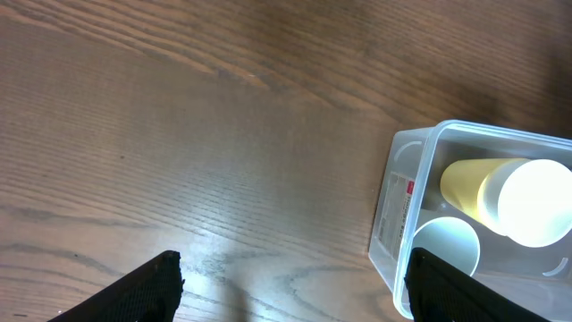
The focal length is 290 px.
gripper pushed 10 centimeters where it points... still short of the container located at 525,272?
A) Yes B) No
A
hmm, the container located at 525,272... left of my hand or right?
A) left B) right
B
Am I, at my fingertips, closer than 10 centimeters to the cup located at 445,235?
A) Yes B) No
B
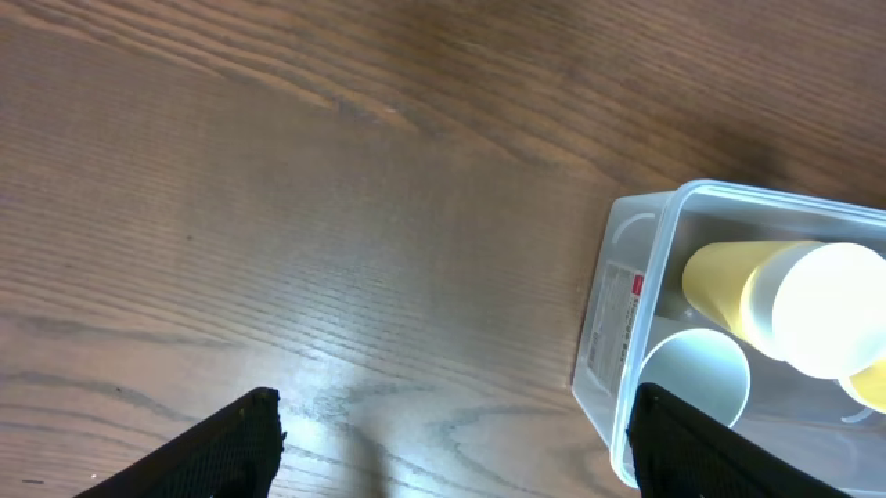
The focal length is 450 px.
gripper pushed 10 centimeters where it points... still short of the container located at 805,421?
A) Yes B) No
A
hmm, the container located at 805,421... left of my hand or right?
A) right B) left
A
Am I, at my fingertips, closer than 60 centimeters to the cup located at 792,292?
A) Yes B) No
A
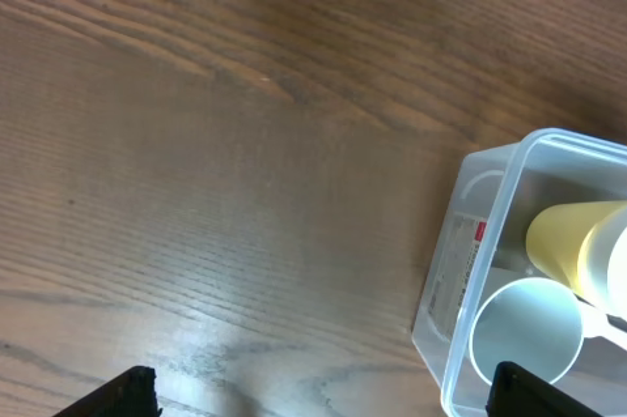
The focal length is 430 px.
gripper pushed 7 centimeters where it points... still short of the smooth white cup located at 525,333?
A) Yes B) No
A
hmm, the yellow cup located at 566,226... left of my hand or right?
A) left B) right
B
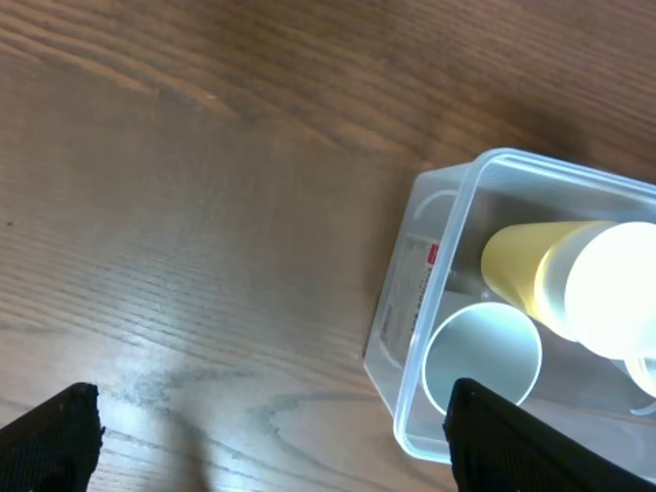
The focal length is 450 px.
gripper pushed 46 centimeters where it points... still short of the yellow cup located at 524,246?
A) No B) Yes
A
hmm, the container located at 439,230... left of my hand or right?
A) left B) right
B
